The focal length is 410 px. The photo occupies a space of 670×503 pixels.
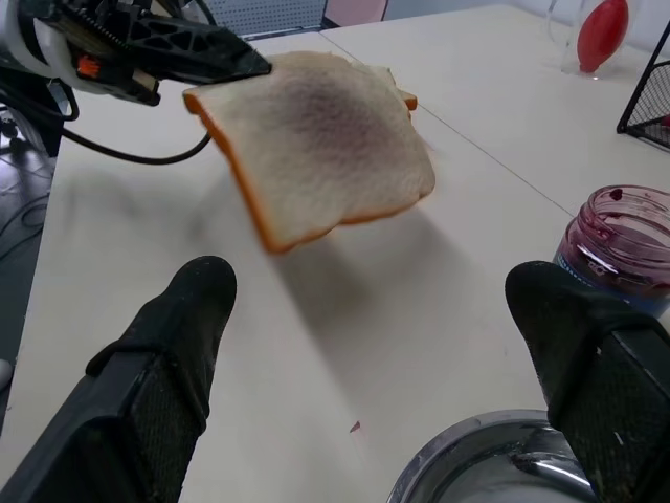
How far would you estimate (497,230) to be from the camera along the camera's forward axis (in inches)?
12.15

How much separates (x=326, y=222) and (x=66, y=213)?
25.7cm

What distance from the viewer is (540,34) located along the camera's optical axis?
671mm

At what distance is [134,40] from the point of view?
0.214 metres

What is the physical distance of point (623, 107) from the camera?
46.5cm

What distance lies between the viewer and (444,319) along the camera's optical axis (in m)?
0.246

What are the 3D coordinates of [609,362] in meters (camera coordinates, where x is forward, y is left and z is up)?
(0.064, -0.044, -0.018)

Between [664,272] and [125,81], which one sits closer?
[664,272]

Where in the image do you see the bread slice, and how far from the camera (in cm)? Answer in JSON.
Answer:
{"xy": [320, 143], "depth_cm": 22.0}

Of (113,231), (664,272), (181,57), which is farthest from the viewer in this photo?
(113,231)

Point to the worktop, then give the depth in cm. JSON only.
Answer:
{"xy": [440, 314], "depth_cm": 24.8}

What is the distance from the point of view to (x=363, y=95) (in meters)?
0.243

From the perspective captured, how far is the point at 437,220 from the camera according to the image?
318mm

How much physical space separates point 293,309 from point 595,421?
0.192m

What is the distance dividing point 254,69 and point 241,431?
7.41 inches

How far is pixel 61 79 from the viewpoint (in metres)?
0.245

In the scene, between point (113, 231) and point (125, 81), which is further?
point (113, 231)

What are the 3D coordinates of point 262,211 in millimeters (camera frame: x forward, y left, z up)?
(198, 33, 19)

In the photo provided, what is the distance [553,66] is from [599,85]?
7.5 centimetres
